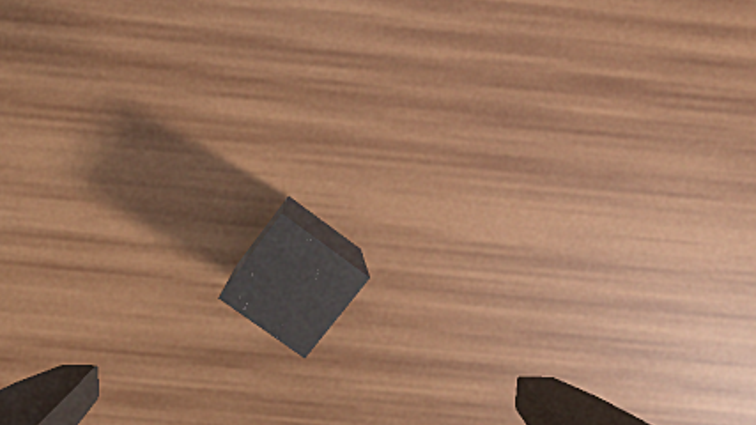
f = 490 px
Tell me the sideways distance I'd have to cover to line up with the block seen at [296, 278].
0.004 meters to the left
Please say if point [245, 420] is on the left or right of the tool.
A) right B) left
B)
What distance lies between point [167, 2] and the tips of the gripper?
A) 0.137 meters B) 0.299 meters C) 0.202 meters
A)
